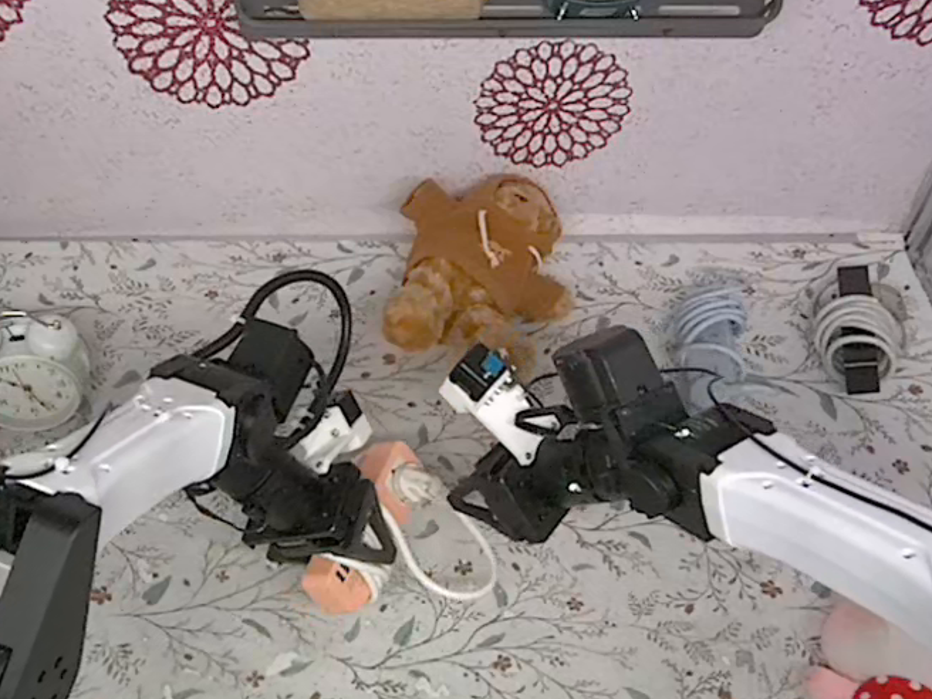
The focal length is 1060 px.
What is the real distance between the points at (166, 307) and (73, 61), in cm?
27.8
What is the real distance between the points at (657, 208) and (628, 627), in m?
0.538
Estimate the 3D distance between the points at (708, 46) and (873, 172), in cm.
27.4
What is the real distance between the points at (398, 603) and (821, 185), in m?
0.712
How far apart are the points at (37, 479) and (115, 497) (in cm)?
4.9
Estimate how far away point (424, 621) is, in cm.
94.1
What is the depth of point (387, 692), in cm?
90.0
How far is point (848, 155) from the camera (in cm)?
120.0
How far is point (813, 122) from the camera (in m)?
1.171
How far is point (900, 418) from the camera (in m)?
1.085
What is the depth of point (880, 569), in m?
0.541
